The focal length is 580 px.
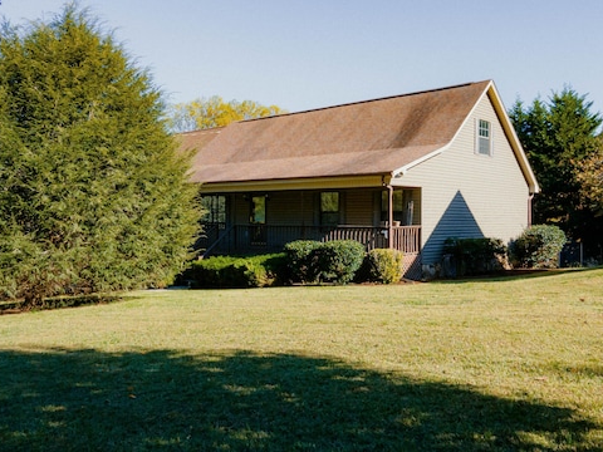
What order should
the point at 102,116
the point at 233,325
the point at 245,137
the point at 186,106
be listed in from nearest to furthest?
the point at 233,325, the point at 102,116, the point at 245,137, the point at 186,106

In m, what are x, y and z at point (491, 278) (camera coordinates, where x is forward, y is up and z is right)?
(18.56, -1.66, 6.07)

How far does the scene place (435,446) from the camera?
4.24m

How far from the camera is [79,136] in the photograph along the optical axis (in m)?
12.5

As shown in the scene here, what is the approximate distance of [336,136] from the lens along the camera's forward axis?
928 inches

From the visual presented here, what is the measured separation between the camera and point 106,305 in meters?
13.6

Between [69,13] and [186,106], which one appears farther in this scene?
[186,106]

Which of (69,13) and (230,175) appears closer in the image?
(69,13)

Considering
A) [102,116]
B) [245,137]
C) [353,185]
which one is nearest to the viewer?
[102,116]

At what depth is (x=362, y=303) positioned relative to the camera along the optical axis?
12.1 metres

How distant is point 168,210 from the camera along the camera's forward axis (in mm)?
14288

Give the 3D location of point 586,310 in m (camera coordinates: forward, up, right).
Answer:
(9.96, -1.45, 4.87)

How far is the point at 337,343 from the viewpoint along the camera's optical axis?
776 cm

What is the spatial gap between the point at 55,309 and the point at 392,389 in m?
10.2

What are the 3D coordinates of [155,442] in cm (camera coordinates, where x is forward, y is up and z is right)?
(441, -164, -111)

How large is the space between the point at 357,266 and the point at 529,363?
10.4m

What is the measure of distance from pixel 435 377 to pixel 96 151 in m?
9.61

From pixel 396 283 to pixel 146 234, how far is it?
7.70 m

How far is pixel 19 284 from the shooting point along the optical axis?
12623 mm

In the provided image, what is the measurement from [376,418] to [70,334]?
6.26 meters

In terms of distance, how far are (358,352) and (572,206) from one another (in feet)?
85.8

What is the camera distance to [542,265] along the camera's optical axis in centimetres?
2306

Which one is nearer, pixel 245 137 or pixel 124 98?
pixel 124 98
